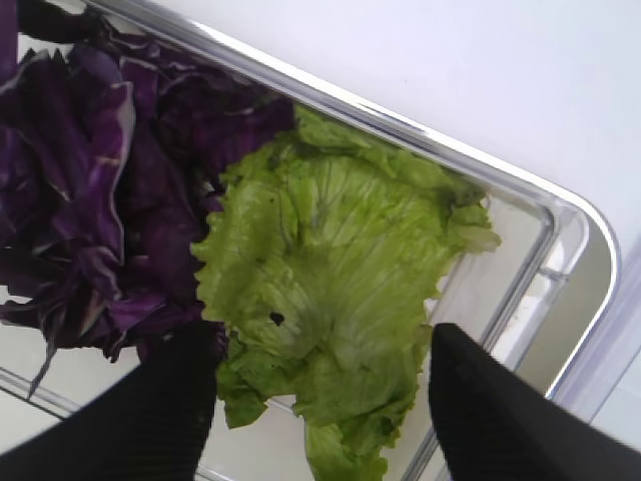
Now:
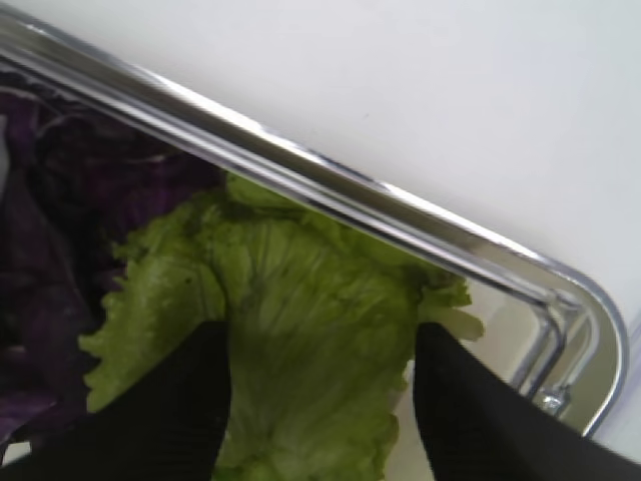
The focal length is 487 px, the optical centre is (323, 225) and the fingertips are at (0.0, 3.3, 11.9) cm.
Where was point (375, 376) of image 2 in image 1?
[414, 278]
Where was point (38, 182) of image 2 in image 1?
[158, 130]
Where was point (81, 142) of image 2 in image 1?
[191, 99]
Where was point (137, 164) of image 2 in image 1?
[232, 116]
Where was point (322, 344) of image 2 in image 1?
[373, 252]
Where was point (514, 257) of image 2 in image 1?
[525, 179]
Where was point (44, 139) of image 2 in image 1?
[166, 95]
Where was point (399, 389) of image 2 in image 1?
[433, 297]
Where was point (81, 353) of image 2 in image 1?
[191, 257]
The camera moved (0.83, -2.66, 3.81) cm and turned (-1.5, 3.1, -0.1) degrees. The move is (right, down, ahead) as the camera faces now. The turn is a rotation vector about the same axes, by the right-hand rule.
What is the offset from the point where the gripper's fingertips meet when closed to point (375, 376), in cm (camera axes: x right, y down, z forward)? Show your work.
In image 1: (414, 278)
Lens distortion: small
With the camera's turn undone = (414, 278) rotated by (1.5, -3.1, 0.1) degrees = (387, 265)
Disparity in y = 265 - 376 = -111 px
Pixels from centre = 265 - 225 = 40 px
Depth = (focal length · move down - pixels from centre · move ahead) / disparity = (487 · (-2.66) - 40 · 3.81) / (-111) = (-1295.42 - 152.4) / (-111) = -1447.82 / (-111) = 13.0 cm
Right of the camera = (x - centre x) · depth / focal length = (375 - 323) · 13.0 / 487 = 1.4 cm
Down from the camera = (y - centre y) · depth / focal length = (376 - 225) · 13.0 / 487 = 4.0 cm
From the fingertips = (right, down, depth) - fingertips = (1.4, 4.0, 13.0) - (0.0, 3.3, 11.9) = (1.4, 0.7, 1.1) cm
If I closed now, would that point be between the fingertips? maybe
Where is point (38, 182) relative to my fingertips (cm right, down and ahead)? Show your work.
In image 1: (158, 130)
Lens distortion: small
With the camera's turn undone = (158, 130) rotated by (1.5, -3.1, 0.1) degrees = (127, 114)
Disparity in x = 127 - 38 = 89 px
Pixels from centre = 127 - 323 = -196 px
Depth = (focal length · move right - pixels from centre · move ahead) / disparity = (487 · 0.83 - (-196) · 3.81) / 89 = (404.21 - (-746.76)) / 89 = 1150.97 / 89 = 12.9 cm
Right of the camera ≈ -7.4 cm
Down from the camera ≈ -1.1 cm
From the fingertips = (right, down, depth) - fingertips = (-7.4, -1.1, 12.9) - (0.0, 3.3, 11.9) = (-7.4, -4.4, 1.0) cm
If I closed now, would that point be between the fingertips? no
